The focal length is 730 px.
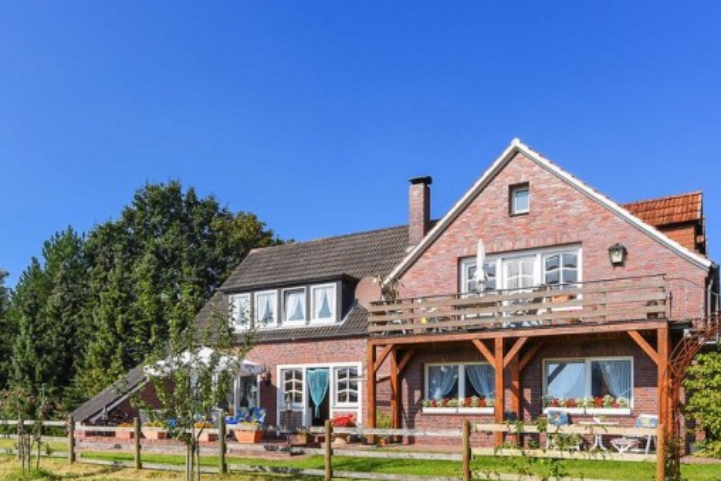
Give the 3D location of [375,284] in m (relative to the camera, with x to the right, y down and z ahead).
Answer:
(0.47, 1.47, 24.06)

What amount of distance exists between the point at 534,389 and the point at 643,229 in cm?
518

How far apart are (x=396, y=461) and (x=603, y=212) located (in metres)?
9.11

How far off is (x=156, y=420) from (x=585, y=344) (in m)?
11.7

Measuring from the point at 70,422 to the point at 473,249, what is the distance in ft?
41.3

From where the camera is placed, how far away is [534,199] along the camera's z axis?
2173cm

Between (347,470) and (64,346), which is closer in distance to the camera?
(347,470)

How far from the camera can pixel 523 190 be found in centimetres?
2214

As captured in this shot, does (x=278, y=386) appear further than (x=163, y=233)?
No

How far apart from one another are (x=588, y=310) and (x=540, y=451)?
26.8ft

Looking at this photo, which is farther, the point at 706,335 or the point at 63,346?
the point at 63,346

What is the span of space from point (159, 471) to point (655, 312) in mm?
12215

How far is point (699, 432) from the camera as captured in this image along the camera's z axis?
18.5 metres

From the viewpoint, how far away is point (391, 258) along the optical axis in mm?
26270

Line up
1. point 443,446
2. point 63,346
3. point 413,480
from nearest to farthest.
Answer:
point 413,480 < point 443,446 < point 63,346

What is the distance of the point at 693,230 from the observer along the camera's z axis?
21609 millimetres

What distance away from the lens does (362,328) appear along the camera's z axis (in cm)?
2389

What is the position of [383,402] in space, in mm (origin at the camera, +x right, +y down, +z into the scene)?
(722, 5086, 22646)

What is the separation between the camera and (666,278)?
758 inches

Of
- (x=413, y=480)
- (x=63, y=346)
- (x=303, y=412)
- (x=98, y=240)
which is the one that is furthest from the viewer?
(x=98, y=240)

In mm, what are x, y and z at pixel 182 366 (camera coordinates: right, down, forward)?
(-3430, 2433, 13632)

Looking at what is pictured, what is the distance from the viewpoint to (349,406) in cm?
2359

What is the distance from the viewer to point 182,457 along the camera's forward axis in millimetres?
18041
